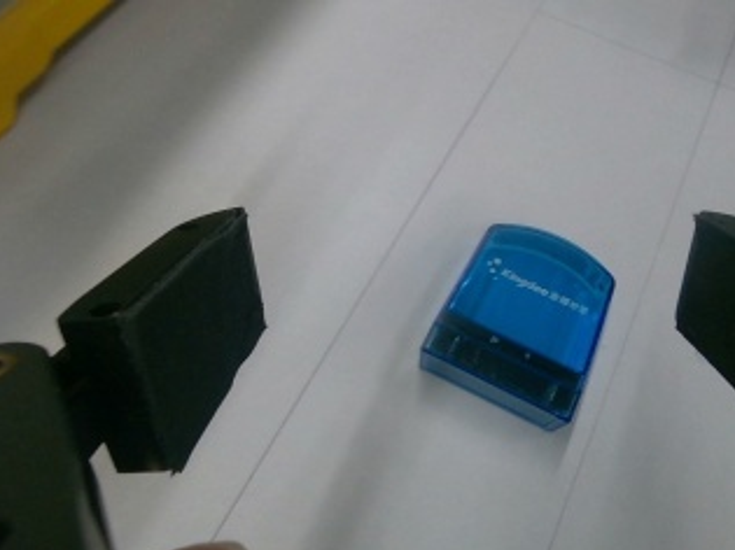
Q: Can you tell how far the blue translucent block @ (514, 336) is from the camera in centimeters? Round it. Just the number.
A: 16
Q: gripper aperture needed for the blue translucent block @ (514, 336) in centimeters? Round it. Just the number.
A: 5
